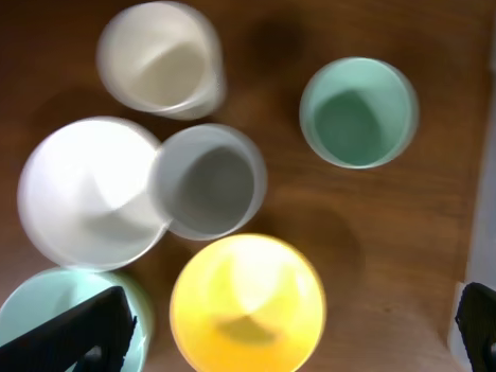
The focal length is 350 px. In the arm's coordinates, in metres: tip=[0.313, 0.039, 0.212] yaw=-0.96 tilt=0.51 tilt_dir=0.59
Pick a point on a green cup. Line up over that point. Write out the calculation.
Green cup: at (359, 102)
Spot straight below the gripper: (294, 231)
Error right in the picture ≈ 0.058 m
Error up in the picture ≈ 0.117 m
Picture right, in the arm's axes = (cos(yaw), sin(yaw)) = (cos(-0.96), sin(-0.96)) = (0.574, -0.819)
Picture up, in the arm's axes = (-sin(yaw), cos(yaw)) = (0.819, 0.574)
Move = error right * picture right + error up * picture up = 0.058 * (0.574, -0.819) + 0.117 * (0.819, 0.574) = (0.129, 0.020) m
Target = tip + move = (0.313, 0.039) + (0.129, 0.020) = (0.442, 0.059) m
Length of the move = sqrt(0.129^2 + 0.020^2) = 0.131 m
Lined up to begin with (within 0.02 m)? 0.131 >= 0.02, so no
